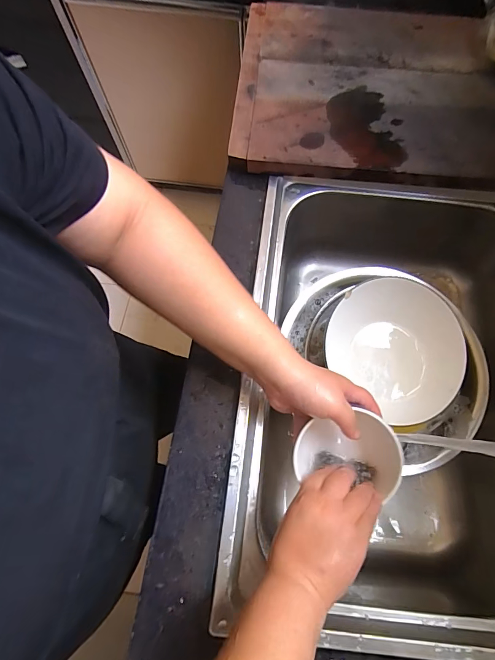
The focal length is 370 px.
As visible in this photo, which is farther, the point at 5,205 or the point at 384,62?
the point at 384,62

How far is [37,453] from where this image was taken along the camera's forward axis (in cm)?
22.1

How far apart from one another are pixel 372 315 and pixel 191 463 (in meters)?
0.32

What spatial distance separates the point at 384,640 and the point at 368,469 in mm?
147

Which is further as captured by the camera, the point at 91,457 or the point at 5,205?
the point at 91,457

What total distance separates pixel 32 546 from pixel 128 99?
137.9 cm

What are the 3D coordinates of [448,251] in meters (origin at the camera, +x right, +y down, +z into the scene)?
(0.356, -0.140, 0.622)

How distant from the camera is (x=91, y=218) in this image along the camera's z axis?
290mm

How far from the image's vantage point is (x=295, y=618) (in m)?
0.28

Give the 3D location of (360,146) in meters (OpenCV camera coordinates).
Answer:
(0.174, -0.280, 0.538)

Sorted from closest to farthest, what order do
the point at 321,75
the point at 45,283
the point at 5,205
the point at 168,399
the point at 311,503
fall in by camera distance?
the point at 5,205
the point at 45,283
the point at 311,503
the point at 321,75
the point at 168,399

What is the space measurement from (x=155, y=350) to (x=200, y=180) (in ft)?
3.01

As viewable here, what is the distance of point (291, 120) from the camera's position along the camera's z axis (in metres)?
0.55

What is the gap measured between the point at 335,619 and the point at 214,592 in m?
0.12

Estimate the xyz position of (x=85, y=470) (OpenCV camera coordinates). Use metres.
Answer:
(-0.099, 0.086, 0.245)

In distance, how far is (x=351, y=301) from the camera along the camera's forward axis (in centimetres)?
50.3

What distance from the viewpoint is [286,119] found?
55.5 cm

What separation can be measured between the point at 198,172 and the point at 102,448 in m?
1.30

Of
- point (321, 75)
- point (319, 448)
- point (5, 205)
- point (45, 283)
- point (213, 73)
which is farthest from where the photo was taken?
point (213, 73)

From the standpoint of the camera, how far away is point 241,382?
1.489 feet

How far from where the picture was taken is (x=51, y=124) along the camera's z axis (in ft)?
0.80

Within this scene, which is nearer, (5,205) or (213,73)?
(5,205)

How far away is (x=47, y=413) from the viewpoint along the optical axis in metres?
0.23
